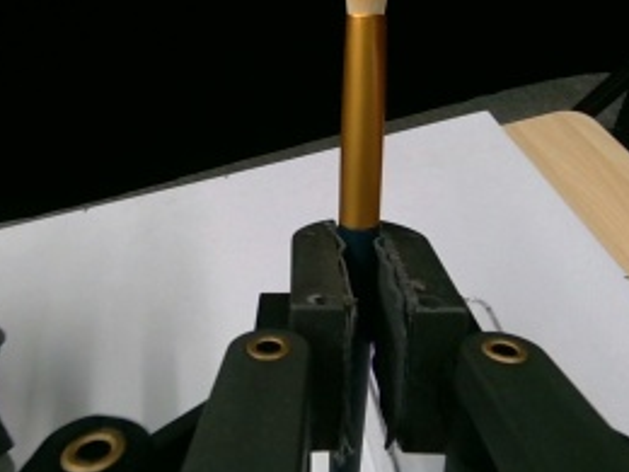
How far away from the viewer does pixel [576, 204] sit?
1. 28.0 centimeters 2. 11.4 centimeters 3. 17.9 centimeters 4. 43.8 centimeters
4. 43.8 centimeters
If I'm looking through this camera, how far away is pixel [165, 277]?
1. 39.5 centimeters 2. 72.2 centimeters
1. 39.5 centimeters
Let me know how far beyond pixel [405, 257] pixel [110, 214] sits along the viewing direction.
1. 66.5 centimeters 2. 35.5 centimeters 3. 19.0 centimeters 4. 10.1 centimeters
2. 35.5 centimeters
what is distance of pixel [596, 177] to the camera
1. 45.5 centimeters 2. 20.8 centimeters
1. 45.5 centimeters
